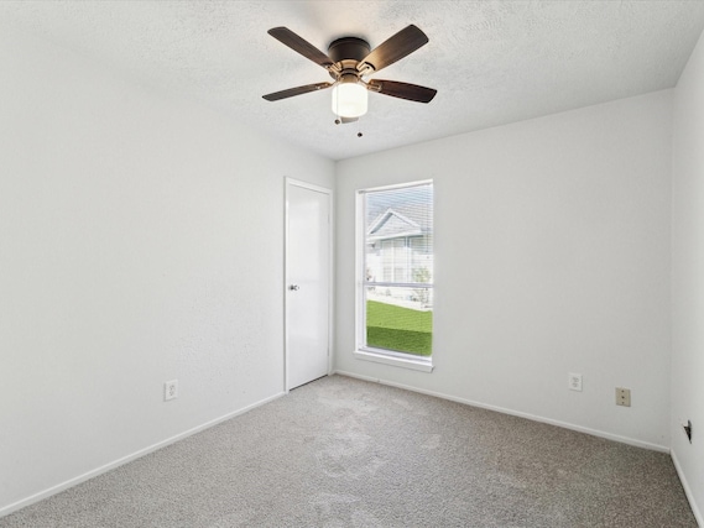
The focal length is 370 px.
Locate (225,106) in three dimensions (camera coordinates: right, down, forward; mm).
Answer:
(-945, -1176, 2738)

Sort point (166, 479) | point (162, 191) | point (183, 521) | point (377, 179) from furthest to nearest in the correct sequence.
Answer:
point (377, 179) → point (162, 191) → point (166, 479) → point (183, 521)

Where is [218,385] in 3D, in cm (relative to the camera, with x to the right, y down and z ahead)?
(-105, 95, 287)

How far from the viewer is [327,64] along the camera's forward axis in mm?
1817

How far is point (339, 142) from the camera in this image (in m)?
3.51

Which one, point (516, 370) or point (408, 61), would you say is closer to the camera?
point (408, 61)

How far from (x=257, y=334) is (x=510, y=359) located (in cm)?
215

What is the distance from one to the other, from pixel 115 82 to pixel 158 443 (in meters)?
2.34

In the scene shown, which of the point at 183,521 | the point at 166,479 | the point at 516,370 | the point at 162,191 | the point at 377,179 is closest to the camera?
the point at 183,521

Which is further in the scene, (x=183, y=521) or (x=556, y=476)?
(x=556, y=476)

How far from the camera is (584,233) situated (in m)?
2.72

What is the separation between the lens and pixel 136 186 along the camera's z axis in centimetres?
235

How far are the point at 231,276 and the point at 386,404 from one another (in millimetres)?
1728

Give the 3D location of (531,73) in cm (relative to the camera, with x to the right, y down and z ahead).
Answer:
(110, -117, 226)

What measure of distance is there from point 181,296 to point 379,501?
6.02ft

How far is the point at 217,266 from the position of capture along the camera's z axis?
2.87m

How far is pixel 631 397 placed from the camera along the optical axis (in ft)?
8.35

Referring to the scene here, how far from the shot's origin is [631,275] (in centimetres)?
254

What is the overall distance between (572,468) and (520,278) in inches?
53.3

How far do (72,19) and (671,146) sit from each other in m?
3.54

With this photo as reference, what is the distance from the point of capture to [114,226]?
2.24 m

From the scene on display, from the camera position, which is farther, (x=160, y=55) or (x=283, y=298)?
(x=283, y=298)

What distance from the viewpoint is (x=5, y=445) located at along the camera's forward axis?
70.9 inches
